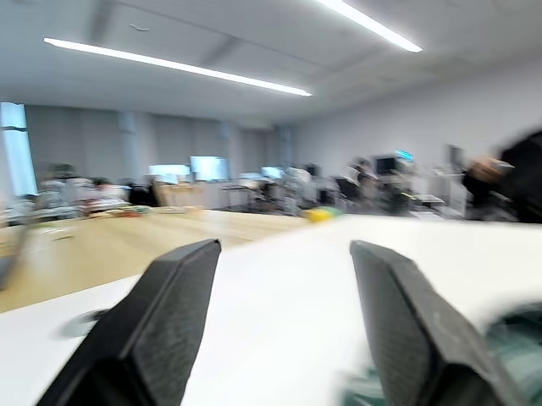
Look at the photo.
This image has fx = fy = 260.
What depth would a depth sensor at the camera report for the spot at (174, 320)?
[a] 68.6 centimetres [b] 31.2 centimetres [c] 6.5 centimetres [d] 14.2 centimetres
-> [c]
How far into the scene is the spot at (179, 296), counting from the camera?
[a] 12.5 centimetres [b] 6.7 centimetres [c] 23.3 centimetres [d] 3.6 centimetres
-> [b]
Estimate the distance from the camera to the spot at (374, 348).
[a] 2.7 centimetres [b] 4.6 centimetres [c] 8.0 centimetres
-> [c]
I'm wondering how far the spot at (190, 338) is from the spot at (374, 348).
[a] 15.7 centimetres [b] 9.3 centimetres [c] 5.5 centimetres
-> [c]
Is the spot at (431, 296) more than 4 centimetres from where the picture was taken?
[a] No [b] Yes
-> [b]
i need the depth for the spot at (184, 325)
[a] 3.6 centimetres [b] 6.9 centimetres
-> [b]
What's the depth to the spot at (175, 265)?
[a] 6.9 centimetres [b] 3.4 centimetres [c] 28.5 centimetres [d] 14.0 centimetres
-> [a]
